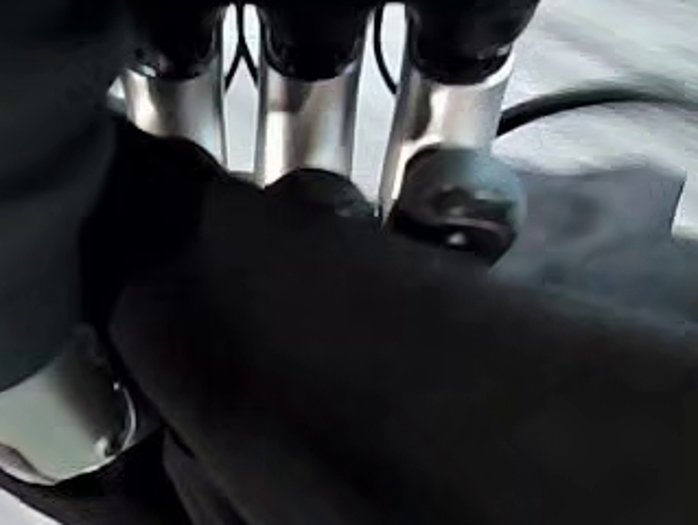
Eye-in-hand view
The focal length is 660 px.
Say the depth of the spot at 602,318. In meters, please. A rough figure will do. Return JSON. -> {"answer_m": 0.09}
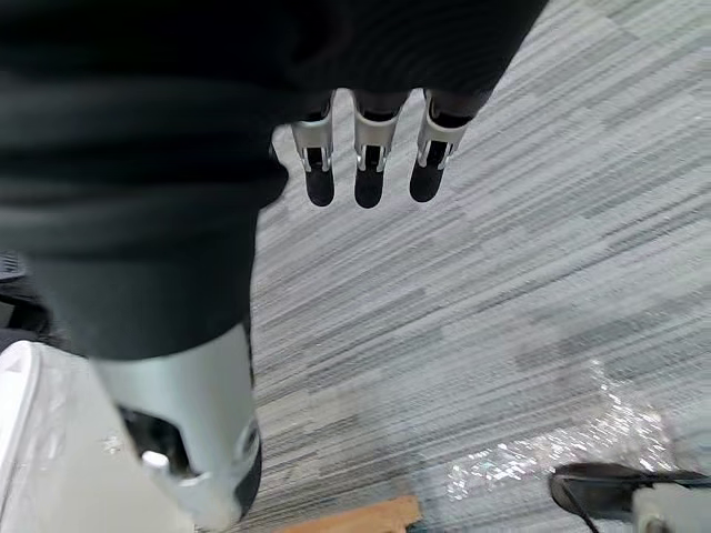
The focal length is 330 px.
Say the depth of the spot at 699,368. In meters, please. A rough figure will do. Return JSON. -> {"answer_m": 0.49}
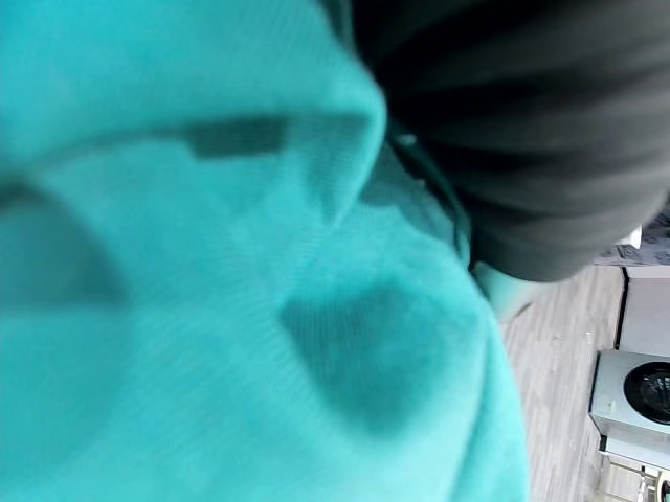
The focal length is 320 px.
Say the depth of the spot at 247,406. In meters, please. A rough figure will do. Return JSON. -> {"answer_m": 0.05}
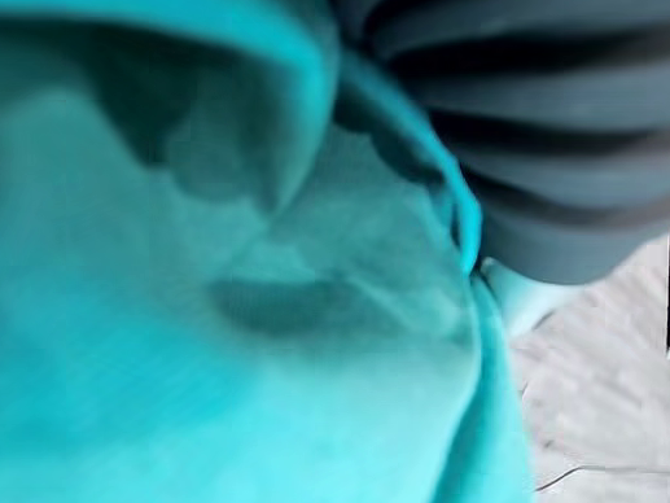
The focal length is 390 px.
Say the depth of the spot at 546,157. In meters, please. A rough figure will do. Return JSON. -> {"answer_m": 0.08}
